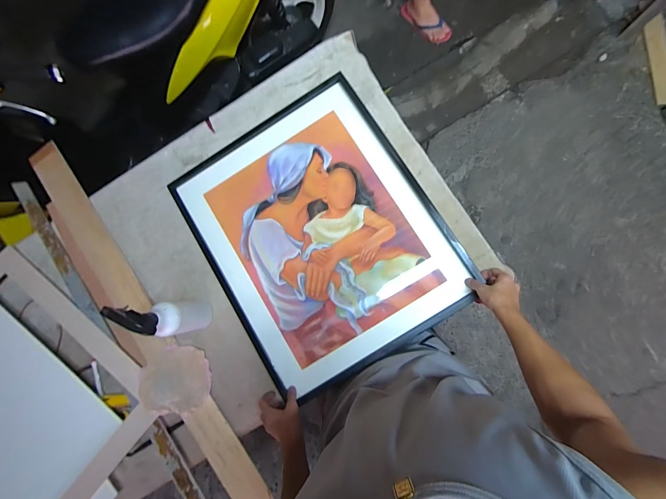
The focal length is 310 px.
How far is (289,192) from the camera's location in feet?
2.506

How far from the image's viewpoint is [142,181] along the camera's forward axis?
2.634 ft

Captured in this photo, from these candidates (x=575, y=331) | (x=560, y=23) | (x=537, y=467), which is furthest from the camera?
(x=560, y=23)

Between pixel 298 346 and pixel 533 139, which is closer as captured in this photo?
pixel 298 346

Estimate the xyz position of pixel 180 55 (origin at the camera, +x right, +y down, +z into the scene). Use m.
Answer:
(-0.499, -0.632, 1.021)

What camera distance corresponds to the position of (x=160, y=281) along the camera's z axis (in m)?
0.782

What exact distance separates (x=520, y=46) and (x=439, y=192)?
1342mm

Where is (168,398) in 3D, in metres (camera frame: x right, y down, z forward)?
(-0.369, 0.334, 0.703)

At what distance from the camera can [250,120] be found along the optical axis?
2.582ft

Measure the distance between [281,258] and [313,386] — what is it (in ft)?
0.976

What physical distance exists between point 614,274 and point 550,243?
11.40 inches

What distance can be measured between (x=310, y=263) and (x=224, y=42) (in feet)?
2.629

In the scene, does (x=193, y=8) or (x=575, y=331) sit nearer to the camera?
(x=193, y=8)

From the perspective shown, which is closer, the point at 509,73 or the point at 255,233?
the point at 255,233

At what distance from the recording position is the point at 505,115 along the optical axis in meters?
1.485

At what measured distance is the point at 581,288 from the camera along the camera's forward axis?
4.533 feet

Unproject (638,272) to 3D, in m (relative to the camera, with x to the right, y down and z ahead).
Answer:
(1.318, 0.099, 1.351)

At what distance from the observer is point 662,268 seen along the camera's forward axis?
1359 millimetres

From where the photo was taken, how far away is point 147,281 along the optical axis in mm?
781

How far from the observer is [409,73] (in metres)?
1.537

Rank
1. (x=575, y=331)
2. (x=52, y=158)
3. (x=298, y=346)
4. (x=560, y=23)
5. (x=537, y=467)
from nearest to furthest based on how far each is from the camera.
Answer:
(x=537, y=467) → (x=298, y=346) → (x=52, y=158) → (x=575, y=331) → (x=560, y=23)

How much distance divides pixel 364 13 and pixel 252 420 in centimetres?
184.3

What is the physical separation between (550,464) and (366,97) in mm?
747
